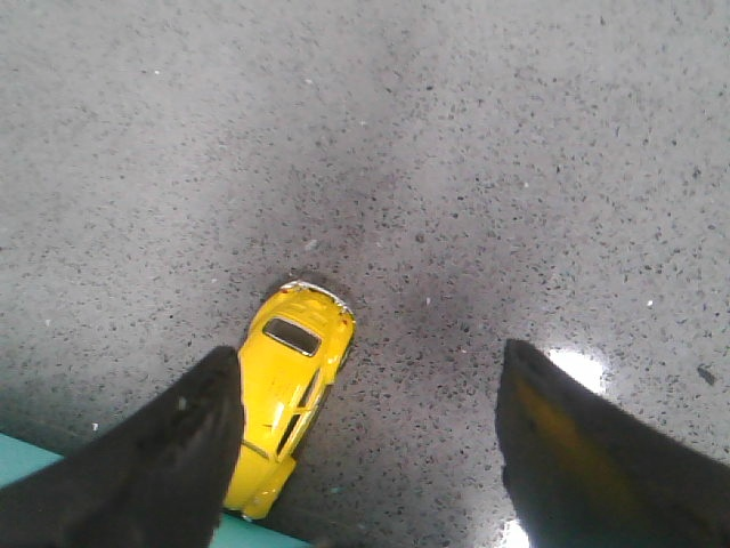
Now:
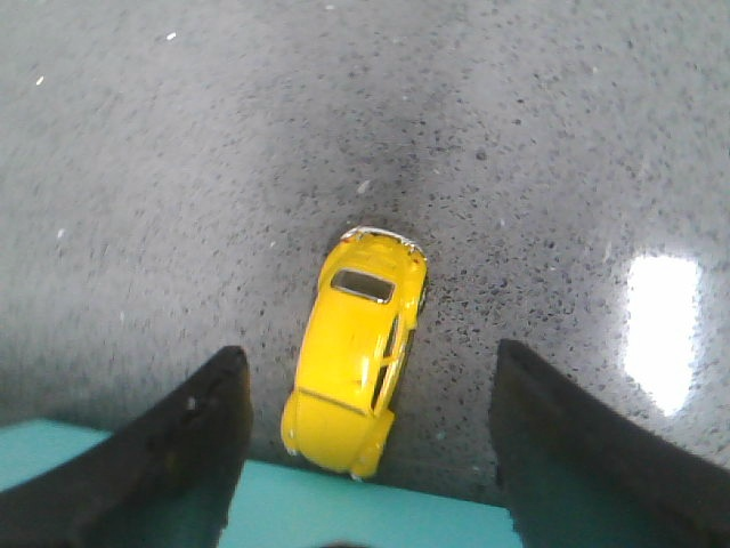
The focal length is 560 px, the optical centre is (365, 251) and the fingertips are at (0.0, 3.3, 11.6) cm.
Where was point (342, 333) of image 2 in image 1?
[263, 377]
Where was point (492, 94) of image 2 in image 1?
[437, 187]
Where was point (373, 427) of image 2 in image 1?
[273, 472]
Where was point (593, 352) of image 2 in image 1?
[486, 433]
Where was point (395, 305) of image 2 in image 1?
[318, 359]
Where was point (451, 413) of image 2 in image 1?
[349, 470]
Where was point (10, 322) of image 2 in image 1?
out of view
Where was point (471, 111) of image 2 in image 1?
[418, 198]
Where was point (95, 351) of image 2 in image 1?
[11, 351]
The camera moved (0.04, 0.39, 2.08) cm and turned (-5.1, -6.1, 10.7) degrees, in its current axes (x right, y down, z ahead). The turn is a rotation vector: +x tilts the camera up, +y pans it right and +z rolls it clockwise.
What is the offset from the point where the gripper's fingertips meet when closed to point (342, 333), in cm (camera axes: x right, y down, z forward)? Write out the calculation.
In image 1: (263, 377)
Lens distortion: small
Without the rotation = (263, 377) rotated by (5.1, 6.1, -10.7) degrees = (344, 335)
Shift in x = 344 - 342 = 2 px, too small to triangulate
Depth ≈ 22.3 cm
Right of the camera = (x - centre x) * depth / focal length = (342 - 365) * 22.3 / 560 = -0.9 cm
Down from the camera = (y - centre y) * depth / focal length = (333 - 251) * 22.3 / 560 = 3.3 cm
Offset = (right, down, depth) - fingertips = (-0.9, 3.3, 22.3) - (0.0, 3.3, 11.6) = (-0.9, 0.0, 10.7) cm
Between the fingers? no
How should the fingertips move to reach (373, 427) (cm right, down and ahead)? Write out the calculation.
In image 1: (273, 472)
Lens distortion: small
Without the rotation = (273, 472) rotated by (5.1, 6.1, -10.7) degrees = (371, 422)
Shift in y = 422 - 427 = -5 px, too small to triangulate
Depth ≈ 22.9 cm
Right of the camera = (x - centre x) * depth / focal length = (373 - 365) * 22.9 / 560 = 0.3 cm
Down from the camera = (y - centre y) * depth / focal length = (427 - 251) * 22.9 / 560 = 7.2 cm
Offset = (right, down, depth) - fingertips = (0.3, 7.2, 22.9) - (0.0, 3.3, 11.6) = (0.3, 3.9, 11.3) cm
Between the fingers? no
